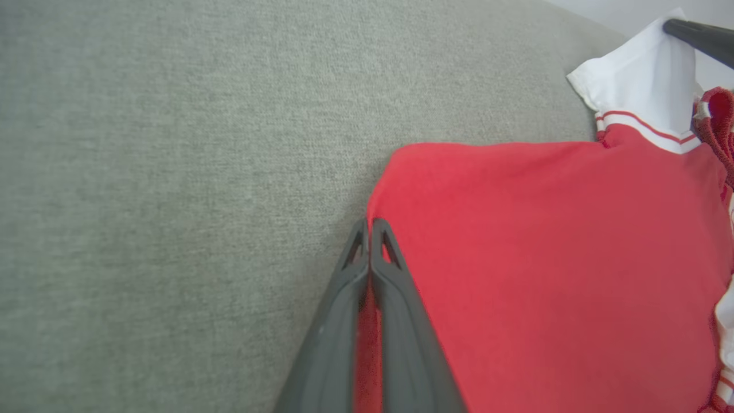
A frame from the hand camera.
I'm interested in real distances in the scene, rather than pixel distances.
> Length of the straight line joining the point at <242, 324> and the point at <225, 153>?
About 60 millimetres.
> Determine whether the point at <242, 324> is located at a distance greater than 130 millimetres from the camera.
No.
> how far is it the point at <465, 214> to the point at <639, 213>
About 140 millimetres.
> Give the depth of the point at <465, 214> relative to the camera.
About 133 millimetres.
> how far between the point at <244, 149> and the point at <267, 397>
About 84 millimetres.
